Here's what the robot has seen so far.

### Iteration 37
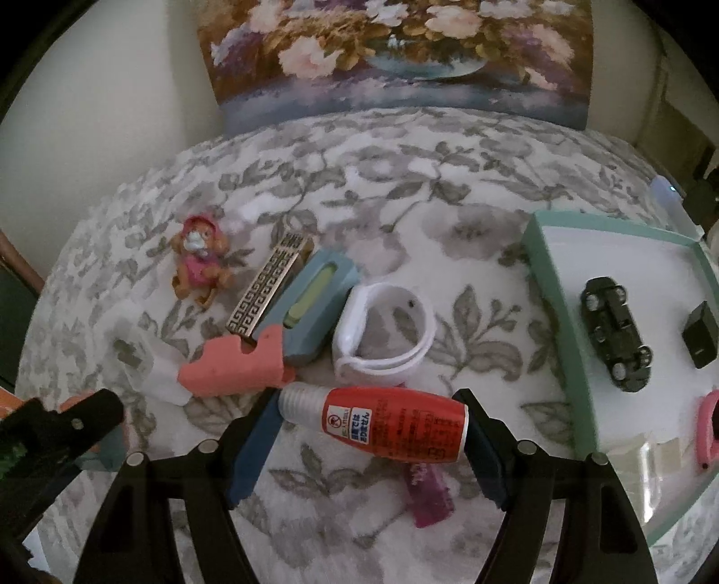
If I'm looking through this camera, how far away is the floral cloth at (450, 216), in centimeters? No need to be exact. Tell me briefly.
Depth: 19 cm.

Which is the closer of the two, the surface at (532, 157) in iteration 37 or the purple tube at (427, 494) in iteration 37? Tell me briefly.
The purple tube at (427, 494) in iteration 37, I think.

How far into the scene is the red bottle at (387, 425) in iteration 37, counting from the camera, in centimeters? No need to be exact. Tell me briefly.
About 9 cm.


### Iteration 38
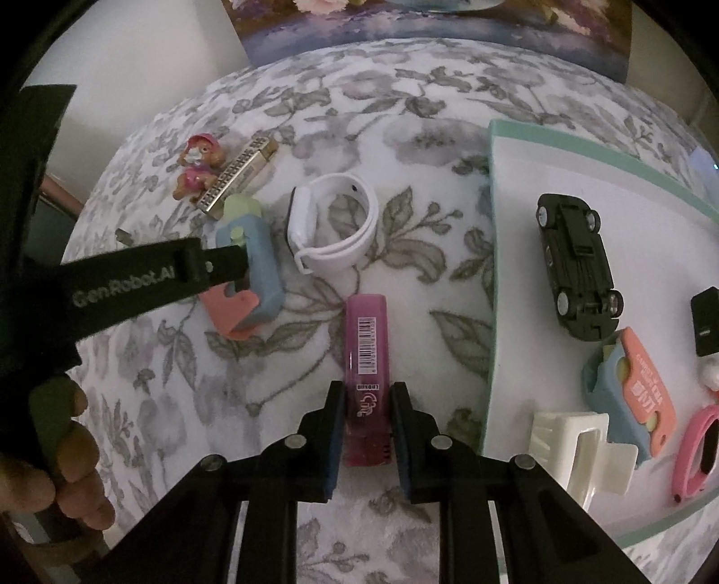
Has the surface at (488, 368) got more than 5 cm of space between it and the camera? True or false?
True

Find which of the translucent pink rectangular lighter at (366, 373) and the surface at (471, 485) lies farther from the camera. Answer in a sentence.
The translucent pink rectangular lighter at (366, 373) is the more distant one.

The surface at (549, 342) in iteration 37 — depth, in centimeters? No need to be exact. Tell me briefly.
Close to 14 cm.

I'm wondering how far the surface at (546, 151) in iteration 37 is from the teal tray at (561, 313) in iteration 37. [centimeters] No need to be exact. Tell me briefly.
approx 25 cm

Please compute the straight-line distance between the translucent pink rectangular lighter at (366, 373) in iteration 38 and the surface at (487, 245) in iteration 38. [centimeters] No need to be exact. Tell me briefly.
Looks like 9 cm.

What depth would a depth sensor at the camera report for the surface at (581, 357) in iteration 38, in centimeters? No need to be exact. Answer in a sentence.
I'd estimate 11 cm.

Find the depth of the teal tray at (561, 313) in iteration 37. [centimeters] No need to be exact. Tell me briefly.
Close to 13 cm.

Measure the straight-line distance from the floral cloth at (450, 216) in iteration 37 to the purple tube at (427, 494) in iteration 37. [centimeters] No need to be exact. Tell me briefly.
~18 cm

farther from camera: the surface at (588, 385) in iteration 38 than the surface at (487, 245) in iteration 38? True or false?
False

